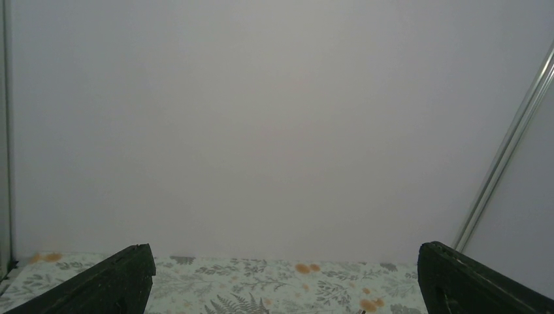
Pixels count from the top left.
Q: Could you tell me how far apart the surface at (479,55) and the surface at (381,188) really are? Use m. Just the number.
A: 0.407
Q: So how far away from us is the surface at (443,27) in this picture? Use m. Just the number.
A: 0.637
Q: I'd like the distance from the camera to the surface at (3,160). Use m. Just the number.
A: 0.499
